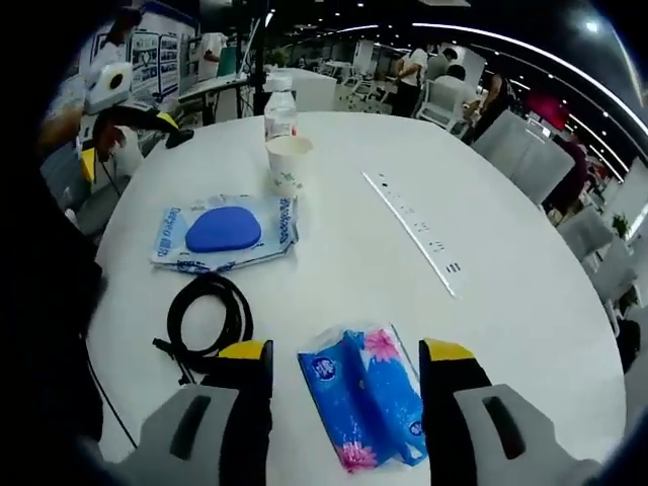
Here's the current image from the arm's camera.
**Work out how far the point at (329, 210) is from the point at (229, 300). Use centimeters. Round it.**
20cm

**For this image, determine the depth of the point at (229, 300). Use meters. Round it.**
0.20m

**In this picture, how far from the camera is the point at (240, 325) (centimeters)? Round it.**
19cm

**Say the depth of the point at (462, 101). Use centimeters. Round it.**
177cm

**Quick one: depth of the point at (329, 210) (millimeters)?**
328mm

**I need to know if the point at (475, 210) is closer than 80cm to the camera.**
yes

